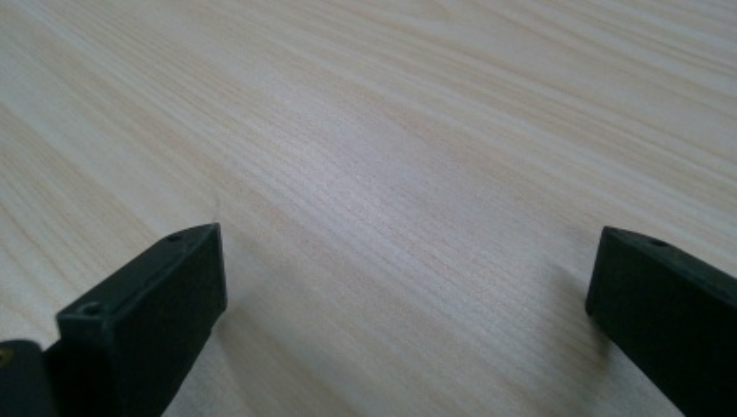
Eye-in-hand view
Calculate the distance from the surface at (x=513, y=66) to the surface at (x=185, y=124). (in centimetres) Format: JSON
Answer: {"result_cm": 11.8}
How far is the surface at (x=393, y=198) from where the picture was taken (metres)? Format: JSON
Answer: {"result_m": 0.113}
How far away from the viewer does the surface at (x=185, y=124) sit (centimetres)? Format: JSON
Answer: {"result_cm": 12.8}
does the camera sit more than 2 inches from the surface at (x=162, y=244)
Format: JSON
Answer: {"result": true}
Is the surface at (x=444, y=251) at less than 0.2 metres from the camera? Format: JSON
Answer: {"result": true}
